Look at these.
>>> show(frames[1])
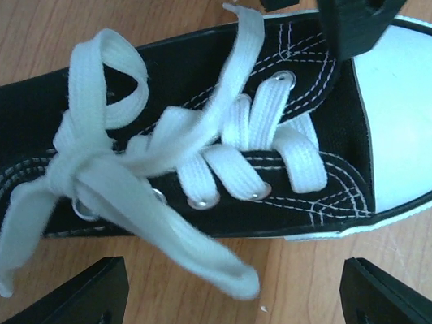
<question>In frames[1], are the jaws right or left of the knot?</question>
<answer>Right.</answer>
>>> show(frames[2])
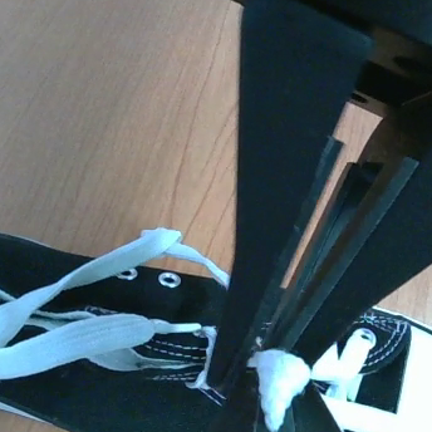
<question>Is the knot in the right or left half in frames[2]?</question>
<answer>Right.</answer>
